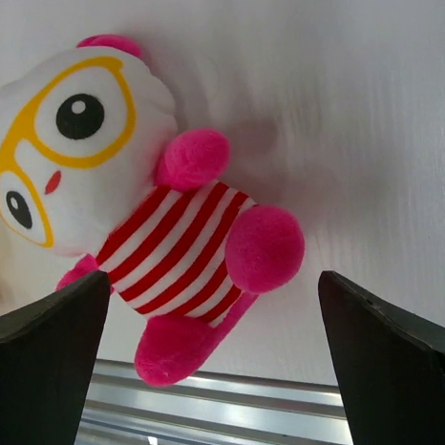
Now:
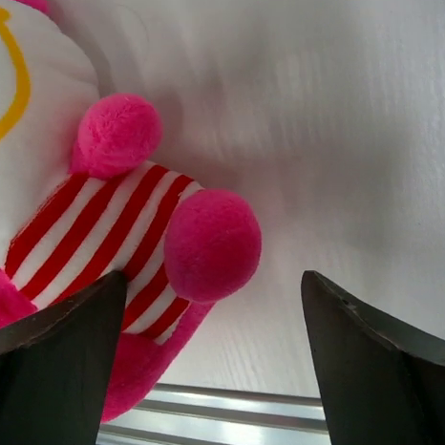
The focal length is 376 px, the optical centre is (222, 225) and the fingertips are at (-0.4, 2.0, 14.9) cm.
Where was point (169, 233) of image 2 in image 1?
[233, 237]
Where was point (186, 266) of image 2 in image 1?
[249, 263]
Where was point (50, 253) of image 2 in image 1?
[137, 246]
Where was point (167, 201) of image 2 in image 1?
[229, 211]
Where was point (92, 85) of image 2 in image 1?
[173, 117]
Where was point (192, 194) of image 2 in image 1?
[249, 207]
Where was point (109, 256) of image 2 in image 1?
[182, 252]
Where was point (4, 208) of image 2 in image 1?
[108, 209]
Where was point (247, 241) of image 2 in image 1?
[296, 246]
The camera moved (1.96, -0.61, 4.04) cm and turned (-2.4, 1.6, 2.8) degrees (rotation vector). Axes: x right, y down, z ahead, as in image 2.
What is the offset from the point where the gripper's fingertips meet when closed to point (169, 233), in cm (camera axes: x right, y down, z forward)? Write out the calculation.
Same point in image 1: (233, 237)
Lens distortion: small
Corrected for the turn = (233, 237) rotated by (2.4, -1.6, -2.8) degrees = (223, 221)
Disparity in x = 223 - 169 = 54 px
Pixels from centre = 223 - 222 = 1 px
Depth = (focal length * move right - pixels from centre * move ahead) / disparity = (376 * 1.96 - 1 * 4.04) / 54 = (736.96 - 4.04) / 54 = 732.92 / 54 = 13.6 cm
Right of the camera = (x - centre x) * depth / focal length = (169 - 222) * 13.6 / 376 = -1.9 cm
Down from the camera = (y - centre y) * depth / focal length = (233 - 225) * 13.6 / 376 = 0.3 cm
Offset = (right, down, depth) - fingertips = (-1.9, 0.3, 13.6) - (-0.4, 2.0, 14.9) = (-1.5, -1.7, -1.3) cm
Between the fingers? no
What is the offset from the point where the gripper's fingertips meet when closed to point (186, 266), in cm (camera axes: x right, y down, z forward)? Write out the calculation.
Same point in image 1: (249, 263)
Lens distortion: small
Corrected for the turn = (249, 263) rotated by (2.4, -1.6, -2.8) degrees = (240, 246)
Disparity in x = 240 - 186 = 54 px
Pixels from centre = 240 - 222 = 18 px
Depth = (focal length * move right - pixels from centre * move ahead) / disparity = (376 * 1.96 - 18 * 4.04) / 54 = (736.96 - 72.72) / 54 = 664.24 / 54 = 12.3 cm
Right of the camera = (x - centre x) * depth / focal length = (186 - 222) * 12.3 / 376 = -1.2 cm
Down from the camera = (y - centre y) * depth / focal length = (266 - 225) * 12.3 / 376 = 1.3 cm
Offset = (right, down, depth) - fingertips = (-1.2, 1.3, 12.3) - (-0.4, 2.0, 14.9) = (-0.8, -0.7, -2.6) cm
Between the fingers? no
